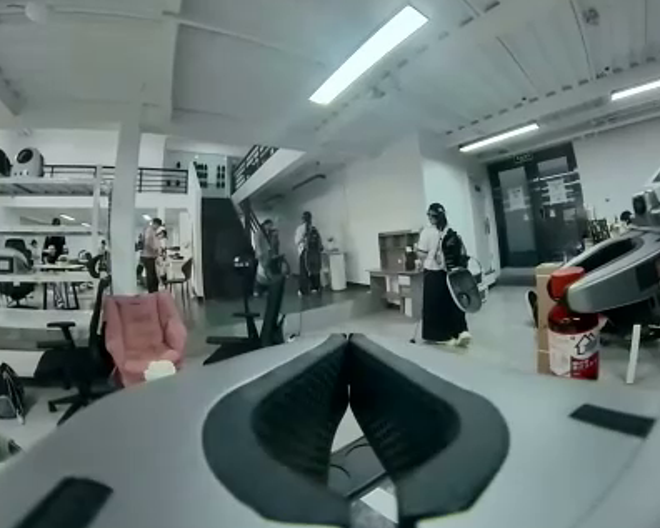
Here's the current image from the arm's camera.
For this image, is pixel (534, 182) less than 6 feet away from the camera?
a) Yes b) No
b)

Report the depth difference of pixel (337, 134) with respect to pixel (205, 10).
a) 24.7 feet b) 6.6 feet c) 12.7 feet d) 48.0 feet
b)

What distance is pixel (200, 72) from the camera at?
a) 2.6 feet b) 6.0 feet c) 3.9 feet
b)

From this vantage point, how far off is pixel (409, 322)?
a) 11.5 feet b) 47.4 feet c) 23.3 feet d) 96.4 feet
a)

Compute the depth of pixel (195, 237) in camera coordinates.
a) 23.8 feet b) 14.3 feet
b)

